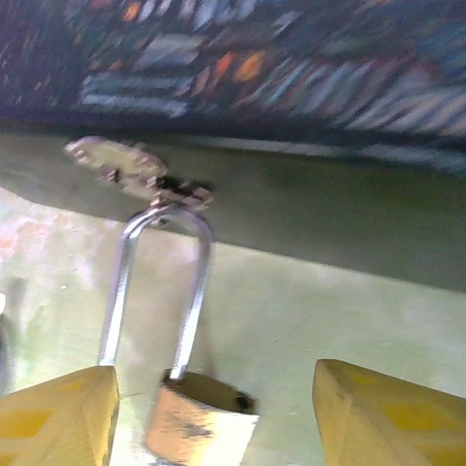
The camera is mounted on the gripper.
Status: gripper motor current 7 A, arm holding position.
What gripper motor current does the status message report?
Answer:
The gripper motor current is reported as 7 A.
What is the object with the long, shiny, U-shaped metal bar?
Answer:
It is a padlock with a brass-coloured body and a long silver shackle.
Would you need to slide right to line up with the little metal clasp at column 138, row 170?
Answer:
No.
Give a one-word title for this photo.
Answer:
Unlocked
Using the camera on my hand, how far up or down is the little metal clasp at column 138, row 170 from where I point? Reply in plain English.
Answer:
Move 5.1 centimetres up.
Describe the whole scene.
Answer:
A brass-coloured padlock hangs by its long silver shackle from a small metal fitting, against a pale greenish surface. A dark panel with streaky, colourful markings runs across the top. Two yellow gripper fingers reach in from the bottom corners.
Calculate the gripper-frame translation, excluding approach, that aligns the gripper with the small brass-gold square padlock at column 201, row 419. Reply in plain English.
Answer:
Needs 0.4 centimetres left and 2.3 centimetres down to point at the small brass-gold square padlock at column 201, row 419.
